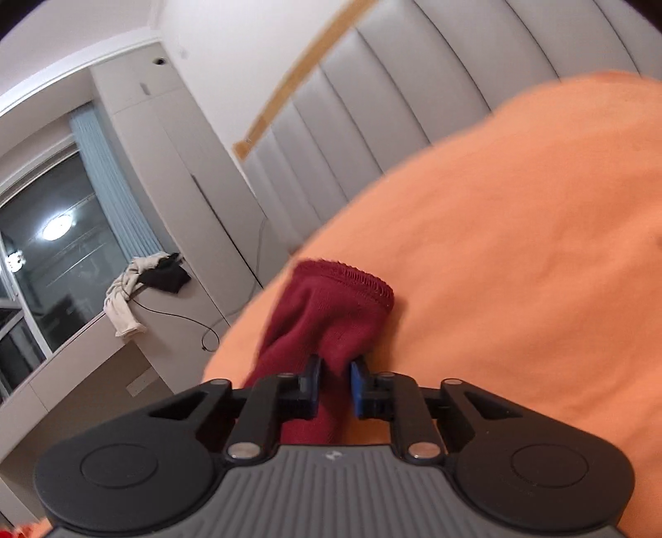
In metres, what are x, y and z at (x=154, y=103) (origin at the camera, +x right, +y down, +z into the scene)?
(-1.081, -1.103, 1.336)

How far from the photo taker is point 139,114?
1292mm

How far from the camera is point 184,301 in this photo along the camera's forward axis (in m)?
1.368

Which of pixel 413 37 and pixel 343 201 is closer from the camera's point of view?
pixel 413 37

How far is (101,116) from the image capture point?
51.63 inches

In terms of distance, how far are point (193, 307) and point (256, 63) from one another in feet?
3.797

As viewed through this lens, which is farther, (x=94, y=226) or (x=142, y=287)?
(x=94, y=226)

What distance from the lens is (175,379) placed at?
1.300 m

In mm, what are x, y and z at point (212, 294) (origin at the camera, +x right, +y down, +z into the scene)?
(-623, 23, 1451)

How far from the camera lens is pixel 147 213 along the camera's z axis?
1.538 metres

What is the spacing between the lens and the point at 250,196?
1.605 m

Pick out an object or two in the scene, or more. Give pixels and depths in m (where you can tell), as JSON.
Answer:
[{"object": "sleeve", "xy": [331, 319]}, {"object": "padded grey headboard", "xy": [372, 123], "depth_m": 0.601}]

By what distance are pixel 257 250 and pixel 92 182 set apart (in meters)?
1.318

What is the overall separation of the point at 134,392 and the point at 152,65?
213.1 cm

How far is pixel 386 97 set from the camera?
0.537 m

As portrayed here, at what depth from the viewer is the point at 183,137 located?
1428 millimetres

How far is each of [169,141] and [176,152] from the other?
0.304 feet

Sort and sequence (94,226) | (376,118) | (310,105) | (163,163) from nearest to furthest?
(376,118) < (310,105) < (163,163) < (94,226)
